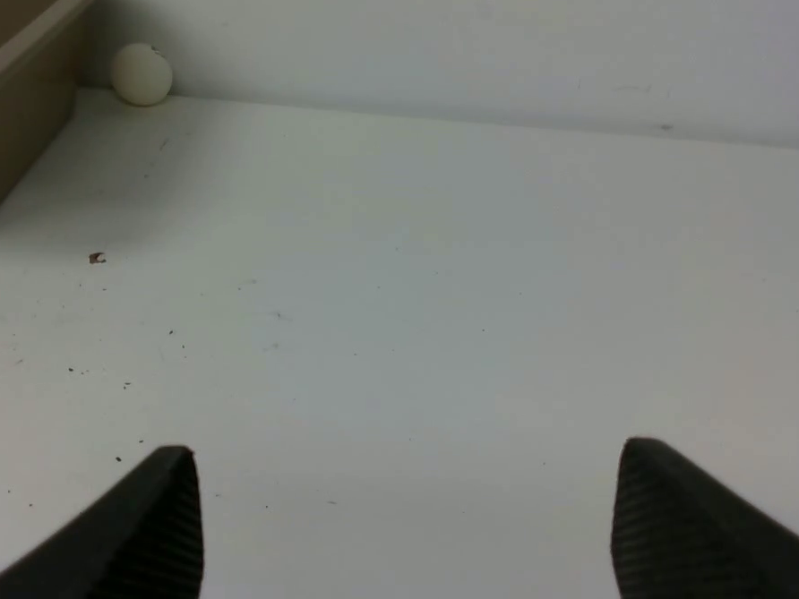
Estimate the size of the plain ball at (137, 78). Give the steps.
True span: about 4.1 cm
Edges: (120, 96), (162, 54)
Span in pixels = sqrt((162 - 120)^2 + (96 - 54)^2) = 59 px
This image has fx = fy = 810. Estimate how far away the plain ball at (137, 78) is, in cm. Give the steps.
Depth = focal length * true span / span in pixels = 810 * 4.1 / 59 = 56.3 cm
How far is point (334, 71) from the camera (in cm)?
57.2
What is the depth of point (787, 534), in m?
0.089
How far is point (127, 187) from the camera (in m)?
0.475
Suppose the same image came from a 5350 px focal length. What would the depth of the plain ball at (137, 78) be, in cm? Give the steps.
Depth = focal length * true span / span in pixels = 5350 * 4.1 / 59 = 371.8 cm
